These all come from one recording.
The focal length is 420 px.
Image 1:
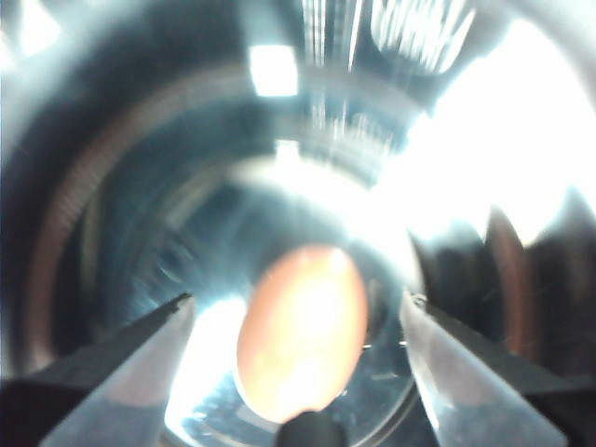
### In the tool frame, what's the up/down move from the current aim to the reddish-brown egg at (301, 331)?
26 mm down

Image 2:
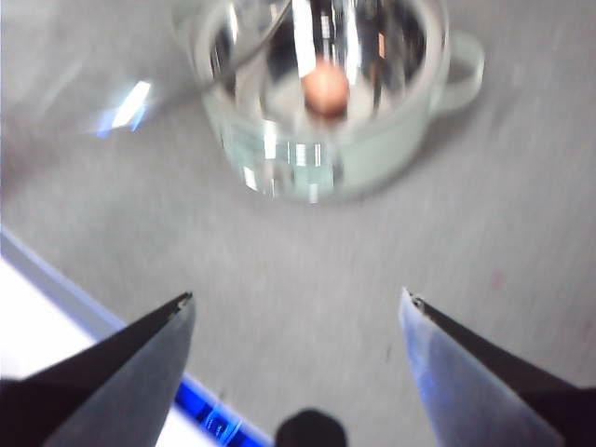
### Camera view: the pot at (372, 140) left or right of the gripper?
right

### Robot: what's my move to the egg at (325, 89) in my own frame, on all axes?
23 mm to the right, 42 mm up, 374 mm forward

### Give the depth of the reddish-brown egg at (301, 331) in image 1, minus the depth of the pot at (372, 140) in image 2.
-194 mm

